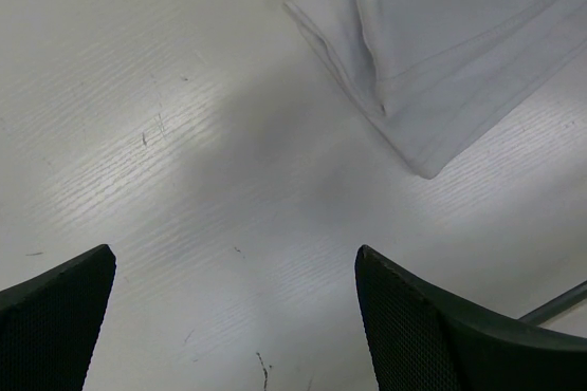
(1) Estimate how much forward motion is left before the fingertips draw even with the white fabric at (437,37).
a) 0.75 meters
b) 0.18 meters
c) 0.37 meters
d) 1.51 meters
Solution: b
(2) How much lateral travel brings the tool tip in line with the white fabric at (437,37)?
a) left by 0.13 meters
b) right by 0.13 meters
Solution: b
